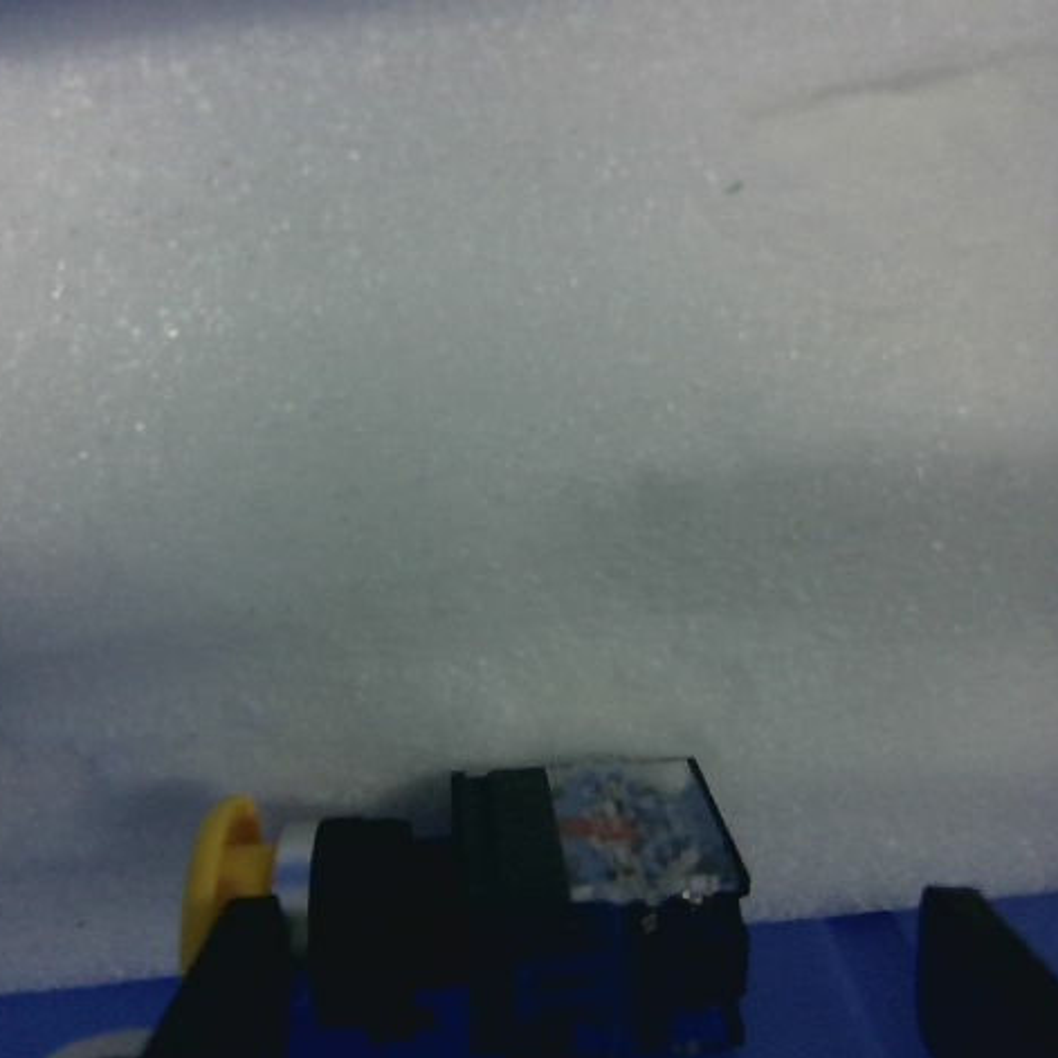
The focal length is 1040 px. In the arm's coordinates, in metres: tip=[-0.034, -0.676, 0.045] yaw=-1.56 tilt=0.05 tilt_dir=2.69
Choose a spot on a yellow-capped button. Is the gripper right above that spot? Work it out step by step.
Yellow-capped button: at (506, 910)
Where the gripper would land: (592, 916)
Gap right in the picture ≈ -0.013 m
Gap up in the picture ≈ 0.012 m
Picture right, in the arm's axes = (cos(yaw), sin(yaw)) = (cos(-1.56), sin(-1.56)) = (0.011, -1.000)
Picture up, in the arm's axes = (-sin(yaw), cos(yaw)) = (1.000, 0.011)
Move = gap right × picture right + gap up × picture up = -0.013 × (0.011, -1.000) + 0.012 × (1.000, 0.011) = (0.012, 0.013) m
Target = tip + move = (-0.034, -0.676) + (0.012, 0.013) = (-0.022, -0.663) m
Distance to move = √(0.012² + 0.013²) = 0.018 m
Lined up (within 0.02 m)? 0.018 < 0.02, so yes
